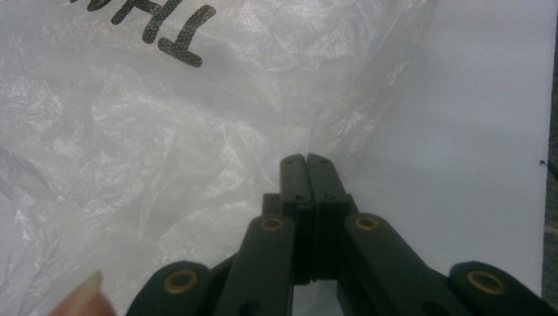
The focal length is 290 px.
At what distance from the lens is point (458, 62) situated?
12.2 centimetres

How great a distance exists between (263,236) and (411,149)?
8.0cm

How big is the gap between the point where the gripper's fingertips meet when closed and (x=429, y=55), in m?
0.07

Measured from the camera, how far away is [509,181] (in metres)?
0.11

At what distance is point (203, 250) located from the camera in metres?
0.11

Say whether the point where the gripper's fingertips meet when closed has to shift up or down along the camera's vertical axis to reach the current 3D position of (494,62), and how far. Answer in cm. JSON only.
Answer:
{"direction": "up", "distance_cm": 4.6}

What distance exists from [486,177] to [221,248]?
0.340 feet

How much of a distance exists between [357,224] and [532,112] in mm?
95

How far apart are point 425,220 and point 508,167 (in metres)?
0.04

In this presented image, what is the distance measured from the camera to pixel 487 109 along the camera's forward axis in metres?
0.11

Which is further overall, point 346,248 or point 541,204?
point 541,204

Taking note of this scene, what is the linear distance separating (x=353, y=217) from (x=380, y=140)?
0.134 feet

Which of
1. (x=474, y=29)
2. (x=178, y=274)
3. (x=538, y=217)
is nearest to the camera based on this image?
(x=178, y=274)

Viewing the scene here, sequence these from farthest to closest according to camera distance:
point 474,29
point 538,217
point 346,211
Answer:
point 474,29, point 538,217, point 346,211

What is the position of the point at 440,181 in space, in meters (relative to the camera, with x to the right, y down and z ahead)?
(0.063, 0.009, 0.111)

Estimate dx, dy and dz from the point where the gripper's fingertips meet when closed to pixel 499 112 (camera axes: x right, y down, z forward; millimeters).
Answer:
(79, -25, 1)

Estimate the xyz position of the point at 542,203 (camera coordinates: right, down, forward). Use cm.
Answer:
(9.5, 1.6, 10.3)

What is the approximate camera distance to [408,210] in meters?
0.11

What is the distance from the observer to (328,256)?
0.08 metres

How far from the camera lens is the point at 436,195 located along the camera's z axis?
0.11 metres

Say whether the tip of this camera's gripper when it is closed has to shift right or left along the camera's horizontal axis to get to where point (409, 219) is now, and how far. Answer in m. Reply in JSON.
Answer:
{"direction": "right", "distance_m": 0.042}

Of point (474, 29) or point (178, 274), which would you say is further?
point (474, 29)

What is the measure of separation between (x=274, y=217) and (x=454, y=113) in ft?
0.30

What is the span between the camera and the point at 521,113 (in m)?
0.11

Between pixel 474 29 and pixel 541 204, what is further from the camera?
pixel 474 29

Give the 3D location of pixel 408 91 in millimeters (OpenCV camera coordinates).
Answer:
(49, -25, 108)

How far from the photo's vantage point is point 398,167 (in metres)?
0.12
